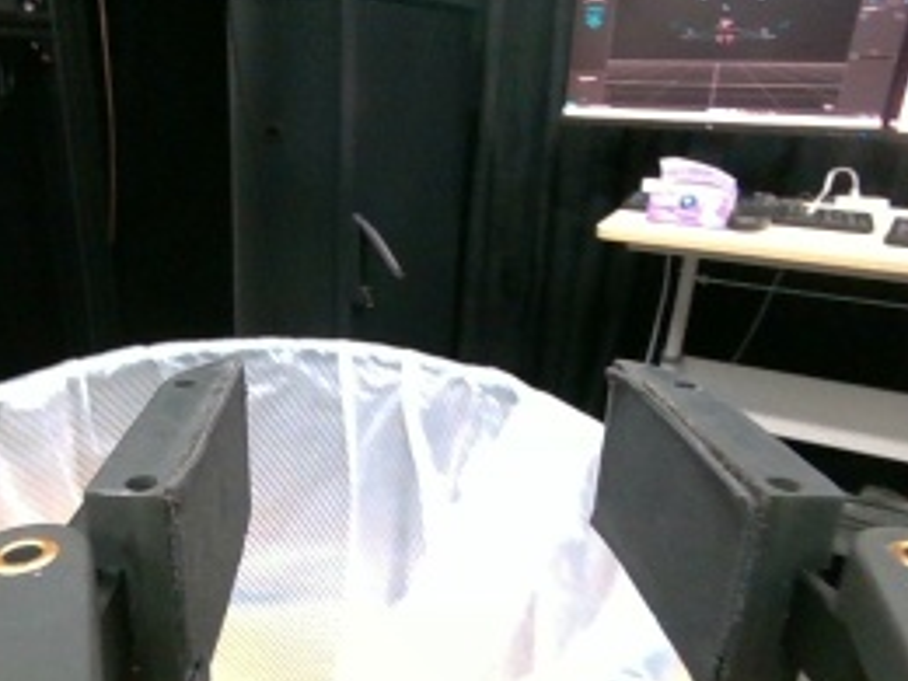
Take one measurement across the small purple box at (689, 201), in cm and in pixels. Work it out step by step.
Actual span ≈ 11.3 cm
Opposite edges: (686, 225), (694, 163)
Span in the image = √((694 - 686)² + (225 - 163)²) = 63 px
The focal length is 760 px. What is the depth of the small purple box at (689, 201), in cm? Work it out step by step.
Distance from the camera = focal length · actual span / span in the image = 760 · 11.3 / 63 = 136.3 cm
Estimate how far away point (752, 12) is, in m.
1.473
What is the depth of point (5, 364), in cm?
140.7
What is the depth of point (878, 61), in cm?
141.4
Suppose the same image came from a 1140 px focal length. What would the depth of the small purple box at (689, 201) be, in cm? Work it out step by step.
Distance from the camera = focal length · actual span / span in the image = 1140 · 11.3 / 63 = 204.5 cm
